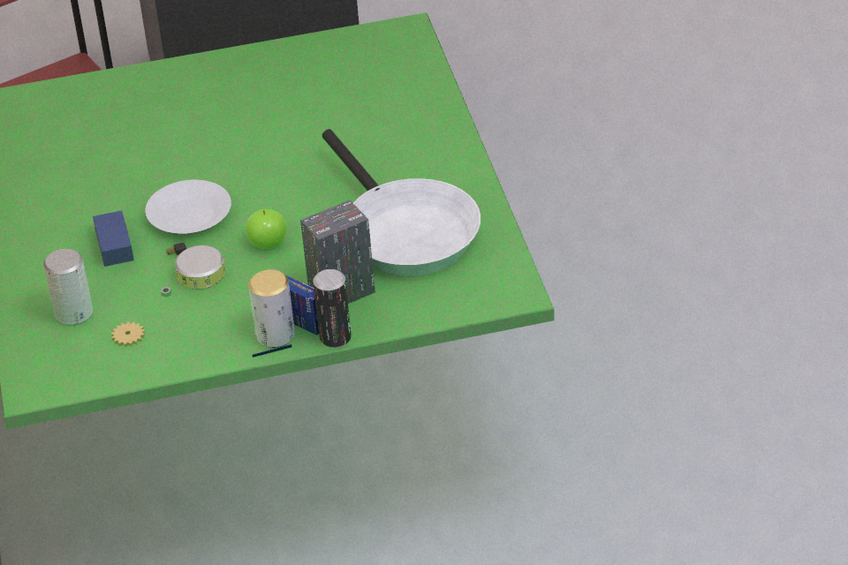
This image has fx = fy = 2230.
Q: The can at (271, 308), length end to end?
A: I'd say 13 cm.
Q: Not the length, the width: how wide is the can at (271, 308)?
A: Maybe 6 cm.
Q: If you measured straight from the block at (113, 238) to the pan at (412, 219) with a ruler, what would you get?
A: Close to 53 cm.
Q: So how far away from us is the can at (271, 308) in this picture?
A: 367 cm, roughly.
